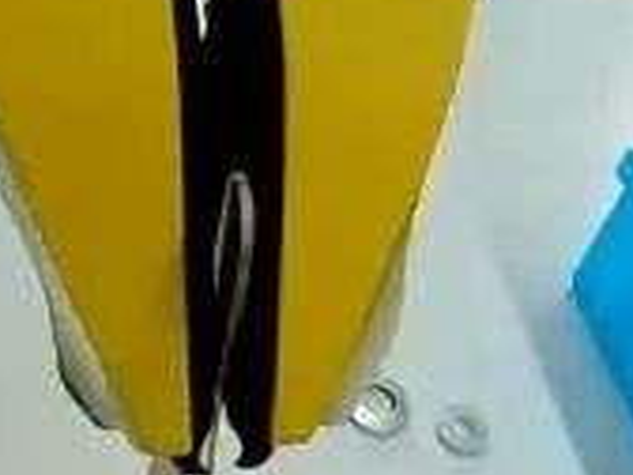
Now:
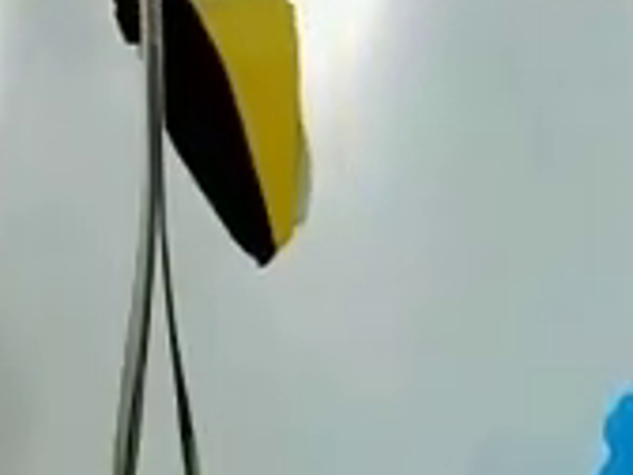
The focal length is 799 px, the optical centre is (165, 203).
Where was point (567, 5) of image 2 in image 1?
out of view
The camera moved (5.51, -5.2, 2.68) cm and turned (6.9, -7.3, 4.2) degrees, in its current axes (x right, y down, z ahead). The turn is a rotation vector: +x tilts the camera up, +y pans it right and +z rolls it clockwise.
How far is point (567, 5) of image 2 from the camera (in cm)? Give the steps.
Same point in image 1: out of view, so can't triangulate
Depth ≈ 60.7 cm
